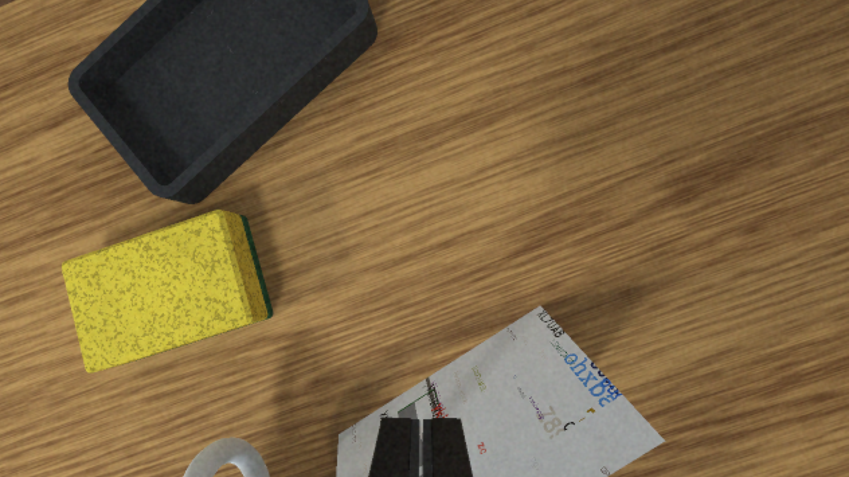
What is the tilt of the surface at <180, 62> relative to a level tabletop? ~0 degrees
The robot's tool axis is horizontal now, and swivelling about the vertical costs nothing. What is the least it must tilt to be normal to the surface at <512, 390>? ~23 degrees
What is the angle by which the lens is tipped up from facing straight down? ~6 degrees
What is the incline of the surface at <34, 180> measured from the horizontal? ~0 degrees
